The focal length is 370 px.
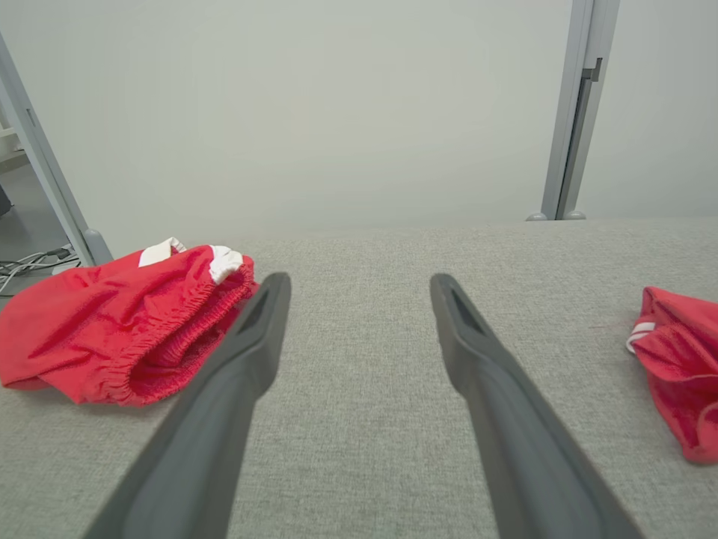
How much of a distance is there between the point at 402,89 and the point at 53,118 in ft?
2.236

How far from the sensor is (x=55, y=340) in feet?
0.791

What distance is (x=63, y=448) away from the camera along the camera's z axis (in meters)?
0.218

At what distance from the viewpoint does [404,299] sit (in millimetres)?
291

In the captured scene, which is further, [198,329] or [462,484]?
[198,329]

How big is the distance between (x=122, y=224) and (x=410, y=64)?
70.2cm

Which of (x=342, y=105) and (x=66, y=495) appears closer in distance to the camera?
(x=66, y=495)

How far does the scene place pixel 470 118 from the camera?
1.989 feet

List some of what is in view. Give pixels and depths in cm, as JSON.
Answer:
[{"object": "metal frame leg", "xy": [43, 150], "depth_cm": 75.4}]

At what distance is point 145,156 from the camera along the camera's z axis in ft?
2.375

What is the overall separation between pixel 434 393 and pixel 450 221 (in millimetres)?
539

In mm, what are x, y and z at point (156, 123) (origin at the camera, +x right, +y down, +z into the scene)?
(-381, -275, 683)

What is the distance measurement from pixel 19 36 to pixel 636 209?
1170 millimetres

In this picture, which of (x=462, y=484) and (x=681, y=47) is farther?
(x=681, y=47)

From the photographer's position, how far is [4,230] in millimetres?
1536

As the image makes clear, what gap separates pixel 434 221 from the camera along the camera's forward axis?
71.4cm

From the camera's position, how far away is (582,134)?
0.601m

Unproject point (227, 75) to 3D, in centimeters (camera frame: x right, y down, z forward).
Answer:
(-22.6, -33.4, 62.1)
